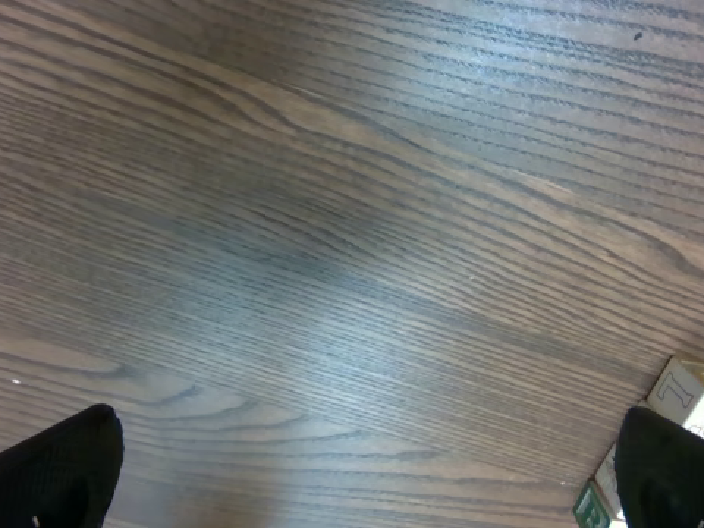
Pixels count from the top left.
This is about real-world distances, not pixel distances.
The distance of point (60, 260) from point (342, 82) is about 158 mm.
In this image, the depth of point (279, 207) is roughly 218 mm.
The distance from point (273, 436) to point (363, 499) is 73 mm.
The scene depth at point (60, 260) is 230 mm.
